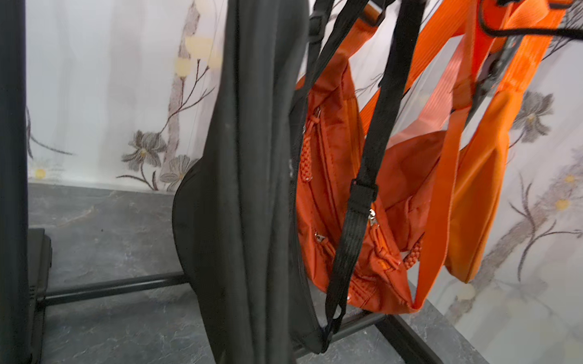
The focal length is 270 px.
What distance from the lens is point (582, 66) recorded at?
0.601 metres

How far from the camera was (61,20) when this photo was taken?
416mm

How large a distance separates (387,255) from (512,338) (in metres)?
0.517

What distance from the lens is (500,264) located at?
67.1 cm

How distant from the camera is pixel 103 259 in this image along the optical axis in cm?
38.6

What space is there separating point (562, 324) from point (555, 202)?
22.0 centimetres

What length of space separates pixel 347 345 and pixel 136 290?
0.347 metres

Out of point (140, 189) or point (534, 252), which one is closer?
point (140, 189)

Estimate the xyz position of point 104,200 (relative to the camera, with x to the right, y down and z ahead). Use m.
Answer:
(-0.357, 0.034, 0.478)

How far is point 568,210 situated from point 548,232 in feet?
0.163

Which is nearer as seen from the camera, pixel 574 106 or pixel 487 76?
pixel 487 76

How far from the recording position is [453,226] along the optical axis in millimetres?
405

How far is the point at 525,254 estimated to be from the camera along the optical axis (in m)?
0.639

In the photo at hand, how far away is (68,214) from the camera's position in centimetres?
42.0

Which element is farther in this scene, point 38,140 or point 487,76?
point 38,140

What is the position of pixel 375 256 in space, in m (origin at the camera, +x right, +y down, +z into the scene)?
(0.099, 0.085, 0.350)

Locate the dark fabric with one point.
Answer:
(242, 195)

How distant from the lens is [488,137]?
0.369 metres
